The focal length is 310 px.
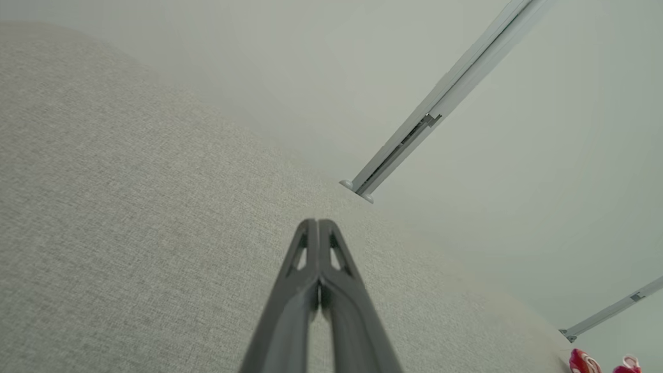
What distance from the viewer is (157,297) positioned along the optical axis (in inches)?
6.76

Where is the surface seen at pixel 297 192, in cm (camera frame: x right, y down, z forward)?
(-4.0, 0.7, 36.1)

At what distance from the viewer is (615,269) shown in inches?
38.95

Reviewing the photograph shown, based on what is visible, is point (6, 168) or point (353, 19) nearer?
point (6, 168)

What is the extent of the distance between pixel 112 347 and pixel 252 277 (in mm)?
95

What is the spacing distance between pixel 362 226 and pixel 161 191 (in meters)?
0.239

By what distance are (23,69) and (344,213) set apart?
33.6 centimetres

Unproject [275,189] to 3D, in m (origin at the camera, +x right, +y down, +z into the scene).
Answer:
(-0.060, 0.003, 0.333)

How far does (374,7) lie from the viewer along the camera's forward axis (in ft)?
2.154

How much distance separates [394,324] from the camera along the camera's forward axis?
27.8 centimetres

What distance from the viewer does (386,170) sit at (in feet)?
2.760

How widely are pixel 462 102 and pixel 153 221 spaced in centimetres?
72.0

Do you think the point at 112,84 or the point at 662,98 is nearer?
the point at 112,84

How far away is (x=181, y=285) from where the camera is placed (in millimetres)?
185

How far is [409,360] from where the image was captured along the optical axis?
257mm

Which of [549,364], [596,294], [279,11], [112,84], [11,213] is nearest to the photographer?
[11,213]

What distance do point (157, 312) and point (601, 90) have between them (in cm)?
95.1

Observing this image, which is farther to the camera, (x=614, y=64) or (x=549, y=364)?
(x=614, y=64)

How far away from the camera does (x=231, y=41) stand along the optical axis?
0.693 m

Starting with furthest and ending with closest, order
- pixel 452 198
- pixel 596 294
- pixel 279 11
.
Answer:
pixel 596 294, pixel 452 198, pixel 279 11

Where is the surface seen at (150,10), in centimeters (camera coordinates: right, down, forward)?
(-38.4, -37.4, 66.5)

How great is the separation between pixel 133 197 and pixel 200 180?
63 millimetres

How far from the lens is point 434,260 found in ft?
1.533
